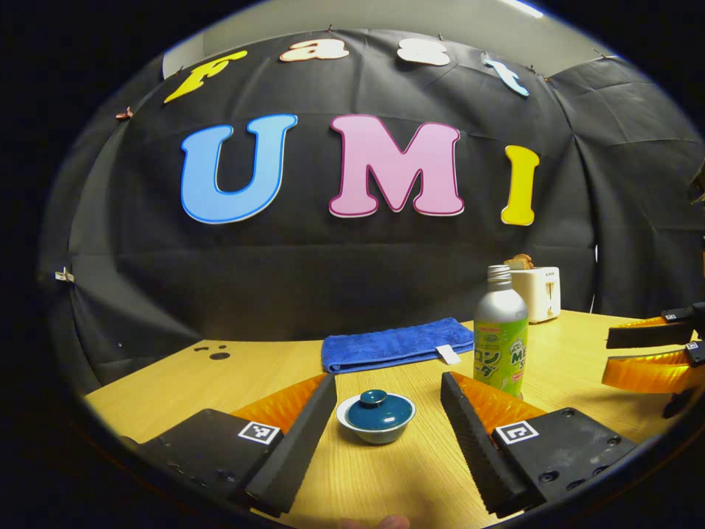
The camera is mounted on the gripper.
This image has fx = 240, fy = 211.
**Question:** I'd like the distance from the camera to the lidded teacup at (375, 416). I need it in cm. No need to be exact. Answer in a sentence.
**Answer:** Seen from the camera, the lidded teacup at (375, 416) lies at a depth of 18 cm.

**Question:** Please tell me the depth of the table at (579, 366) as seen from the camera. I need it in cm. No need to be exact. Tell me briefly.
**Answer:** The table at (579, 366) is at a depth of 21 cm.

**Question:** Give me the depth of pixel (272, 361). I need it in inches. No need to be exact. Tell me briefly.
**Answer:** Pixel (272, 361) lies at roughly 18 in from the camera.

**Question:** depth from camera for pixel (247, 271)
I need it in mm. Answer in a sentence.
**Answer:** Relative to the camera, pixel (247, 271) sits at a depth of 567 mm.

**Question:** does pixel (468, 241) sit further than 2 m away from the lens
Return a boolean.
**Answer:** False

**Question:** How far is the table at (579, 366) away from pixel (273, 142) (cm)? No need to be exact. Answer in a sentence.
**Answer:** distance from the table at (579, 366) to pixel (273, 142) is roughly 87 cm

